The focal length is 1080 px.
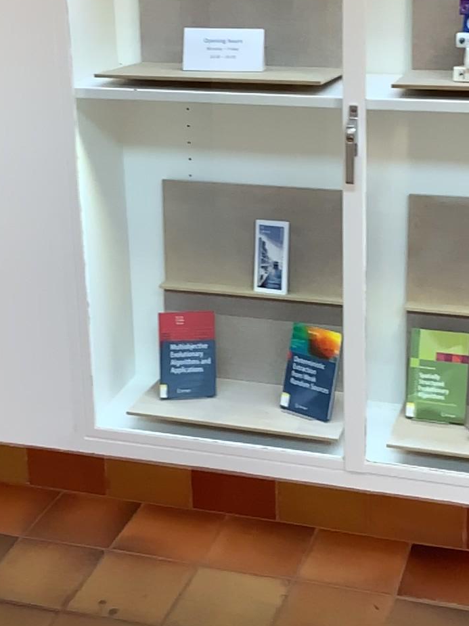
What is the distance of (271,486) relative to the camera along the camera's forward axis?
9.73 ft

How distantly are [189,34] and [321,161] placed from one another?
0.51 metres

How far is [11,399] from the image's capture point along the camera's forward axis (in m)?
3.15

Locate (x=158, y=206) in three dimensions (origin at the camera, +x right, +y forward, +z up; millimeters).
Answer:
(-223, 3192, 314)

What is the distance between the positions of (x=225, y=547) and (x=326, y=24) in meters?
1.38

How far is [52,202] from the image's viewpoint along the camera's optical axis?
2862 millimetres

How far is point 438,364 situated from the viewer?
9.71 feet

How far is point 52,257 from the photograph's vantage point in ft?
9.58

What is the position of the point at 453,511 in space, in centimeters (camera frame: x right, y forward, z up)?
(56, 280, -50)

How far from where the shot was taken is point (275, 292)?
10.3 feet

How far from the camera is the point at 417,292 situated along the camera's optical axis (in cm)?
296

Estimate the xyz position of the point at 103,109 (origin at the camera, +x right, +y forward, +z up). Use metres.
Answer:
(-0.37, 3.03, 0.57)

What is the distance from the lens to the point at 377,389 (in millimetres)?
2859

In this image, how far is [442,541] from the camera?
2829 millimetres
